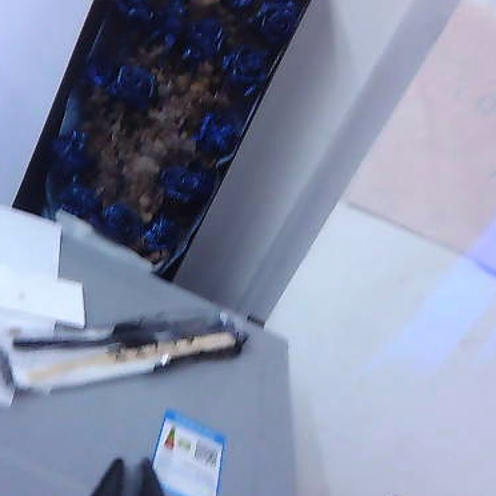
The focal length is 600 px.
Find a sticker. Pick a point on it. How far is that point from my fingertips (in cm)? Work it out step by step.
Where the fingertips would meet: pixel (130, 470), depth ~ 9.6 cm
Sticker: pixel (190, 455), depth ~ 38.9 cm
Forward = object depth - fingertip depth = 38.9 - 9.6 = 29.3 cm
Right of the fingertips ~ 1.0 cm
Down from the fingertips ~ 10.5 cm
Distance = sqrt(forward**2 + right**2 + down**2) = sqrt(29.3**2 + 1.0**2 + 10.5**2) = 31.1 cm
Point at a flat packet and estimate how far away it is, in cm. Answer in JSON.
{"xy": [114, 347], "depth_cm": 43.1}
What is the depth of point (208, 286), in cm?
88.8
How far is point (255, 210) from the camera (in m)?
0.833
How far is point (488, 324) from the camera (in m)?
0.649
